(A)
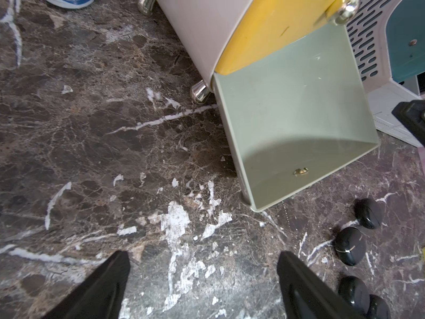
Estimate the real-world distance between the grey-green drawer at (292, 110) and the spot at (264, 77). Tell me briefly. About 2.3 inches apart.
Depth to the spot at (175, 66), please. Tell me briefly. Estimated at 9.3 inches.
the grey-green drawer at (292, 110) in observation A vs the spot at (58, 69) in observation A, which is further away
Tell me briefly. That would be the grey-green drawer at (292, 110) in observation A.
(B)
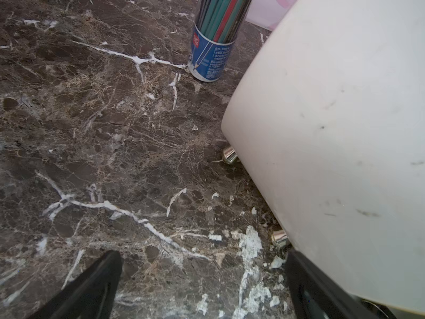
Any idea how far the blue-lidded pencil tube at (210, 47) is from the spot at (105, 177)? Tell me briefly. They're about 8.6 inches apart.
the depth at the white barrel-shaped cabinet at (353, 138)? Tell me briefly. 4.0 inches, roughly.
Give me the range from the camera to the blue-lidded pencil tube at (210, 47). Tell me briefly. The depth is 10.0 inches.
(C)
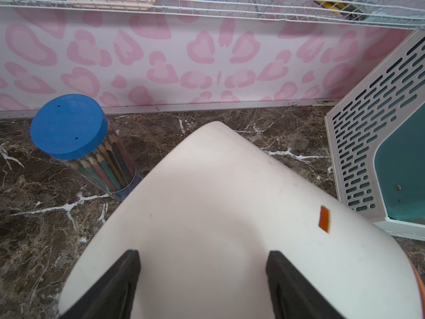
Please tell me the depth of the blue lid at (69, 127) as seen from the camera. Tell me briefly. 6.5 inches, roughly.
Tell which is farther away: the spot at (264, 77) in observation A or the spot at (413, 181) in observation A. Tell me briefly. My answer is the spot at (413, 181) in observation A.
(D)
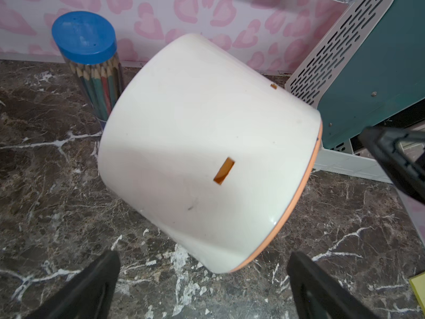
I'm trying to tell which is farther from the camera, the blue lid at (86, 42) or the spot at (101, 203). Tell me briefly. The farther one is the spot at (101, 203).
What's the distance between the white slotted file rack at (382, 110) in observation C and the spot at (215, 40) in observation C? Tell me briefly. Around 12.6 inches.
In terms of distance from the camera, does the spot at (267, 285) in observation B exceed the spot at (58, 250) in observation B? yes
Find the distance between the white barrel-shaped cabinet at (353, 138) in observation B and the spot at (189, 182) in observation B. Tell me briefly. 7.4 inches or so.
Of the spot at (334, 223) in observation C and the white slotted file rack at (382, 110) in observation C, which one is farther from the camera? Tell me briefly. The white slotted file rack at (382, 110) in observation C, it's more distant.
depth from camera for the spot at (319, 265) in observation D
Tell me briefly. Maybe 15.8 inches.
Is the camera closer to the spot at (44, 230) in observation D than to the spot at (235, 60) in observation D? no
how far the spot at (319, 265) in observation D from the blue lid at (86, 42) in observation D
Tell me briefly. They're about 21.8 inches apart.
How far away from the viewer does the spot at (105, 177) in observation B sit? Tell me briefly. 8.7 inches, roughly.
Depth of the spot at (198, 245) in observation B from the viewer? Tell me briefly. It's about 9.0 inches away.
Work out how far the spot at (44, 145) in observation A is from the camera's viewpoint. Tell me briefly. Its depth is about 6.4 inches.
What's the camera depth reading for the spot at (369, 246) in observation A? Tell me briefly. Looks like 13.4 inches.
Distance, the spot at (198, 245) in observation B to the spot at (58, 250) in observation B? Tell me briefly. Estimated: 6.1 inches.
